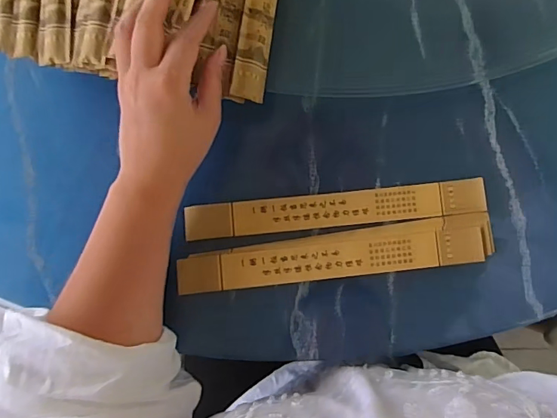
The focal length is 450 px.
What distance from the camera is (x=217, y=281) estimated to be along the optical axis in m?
0.40

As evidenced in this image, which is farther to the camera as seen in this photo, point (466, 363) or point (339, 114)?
point (466, 363)

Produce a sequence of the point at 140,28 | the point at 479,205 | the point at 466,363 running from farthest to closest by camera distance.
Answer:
the point at 466,363, the point at 479,205, the point at 140,28

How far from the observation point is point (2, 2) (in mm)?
413

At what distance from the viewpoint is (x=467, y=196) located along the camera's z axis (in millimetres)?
386

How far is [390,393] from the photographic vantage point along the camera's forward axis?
0.33m

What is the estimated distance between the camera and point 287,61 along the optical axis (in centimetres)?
43.1

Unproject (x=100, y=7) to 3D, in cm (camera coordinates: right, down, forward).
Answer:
(-14.1, -16.3, 38.3)

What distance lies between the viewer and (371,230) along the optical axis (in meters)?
0.39

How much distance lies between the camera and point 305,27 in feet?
1.40

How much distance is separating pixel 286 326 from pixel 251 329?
0.103 ft

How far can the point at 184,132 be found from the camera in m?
0.34

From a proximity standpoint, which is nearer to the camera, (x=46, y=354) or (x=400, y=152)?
(x=46, y=354)

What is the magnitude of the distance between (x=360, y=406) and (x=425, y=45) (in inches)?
12.75

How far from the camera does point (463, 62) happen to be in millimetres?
406

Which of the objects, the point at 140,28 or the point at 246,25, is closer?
the point at 140,28

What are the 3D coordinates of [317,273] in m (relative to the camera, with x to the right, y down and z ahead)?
(0.036, 0.056, 0.388)

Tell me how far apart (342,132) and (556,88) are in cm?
22.8

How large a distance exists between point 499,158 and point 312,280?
8.18 inches

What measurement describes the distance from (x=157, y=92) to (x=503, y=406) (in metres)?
0.31

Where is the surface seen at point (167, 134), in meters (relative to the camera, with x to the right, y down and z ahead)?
(-0.078, -0.054, 0.336)

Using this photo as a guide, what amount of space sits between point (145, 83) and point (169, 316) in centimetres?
19.5

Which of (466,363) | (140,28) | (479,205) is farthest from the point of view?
(466,363)
